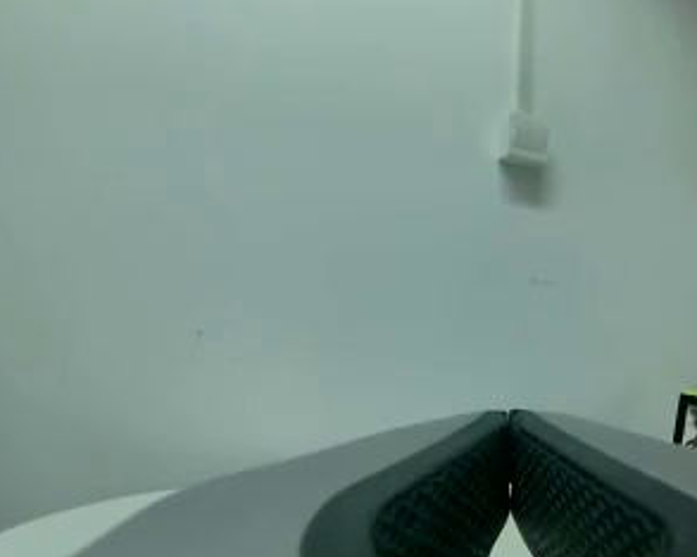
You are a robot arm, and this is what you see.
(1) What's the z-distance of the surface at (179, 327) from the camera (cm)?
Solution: 61.7 cm
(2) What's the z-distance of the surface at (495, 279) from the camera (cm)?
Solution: 62.6 cm
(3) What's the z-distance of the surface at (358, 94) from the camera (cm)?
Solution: 60.2 cm
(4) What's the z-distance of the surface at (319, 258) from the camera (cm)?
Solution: 61.7 cm
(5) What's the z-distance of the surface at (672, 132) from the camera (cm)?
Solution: 61.8 cm
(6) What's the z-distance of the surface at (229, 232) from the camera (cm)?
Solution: 61.1 cm
